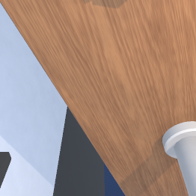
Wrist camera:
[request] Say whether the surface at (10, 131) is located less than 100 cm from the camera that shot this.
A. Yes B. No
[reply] A
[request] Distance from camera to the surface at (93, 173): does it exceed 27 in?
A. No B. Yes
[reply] B
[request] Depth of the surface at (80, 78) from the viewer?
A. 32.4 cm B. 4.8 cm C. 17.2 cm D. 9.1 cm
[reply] A
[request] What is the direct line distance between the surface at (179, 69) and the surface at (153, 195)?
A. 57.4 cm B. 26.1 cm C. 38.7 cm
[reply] C
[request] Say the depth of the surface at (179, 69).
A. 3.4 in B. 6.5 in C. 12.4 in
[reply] C
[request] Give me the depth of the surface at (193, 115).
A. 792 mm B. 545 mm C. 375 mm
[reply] C
